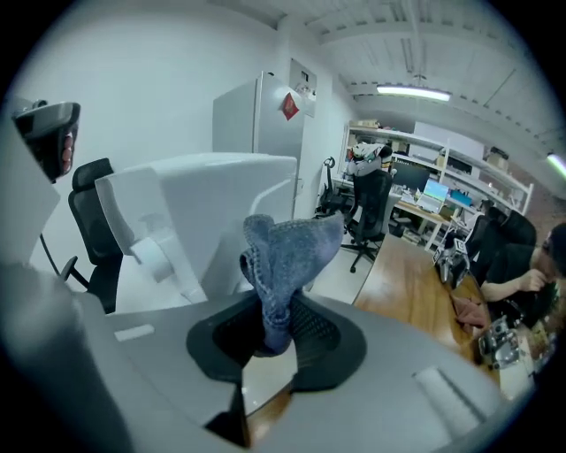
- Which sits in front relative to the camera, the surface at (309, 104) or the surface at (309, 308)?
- The surface at (309, 308) is closer to the camera.
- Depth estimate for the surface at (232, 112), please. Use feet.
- The depth is 2.3 ft.
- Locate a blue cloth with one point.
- (288, 252)
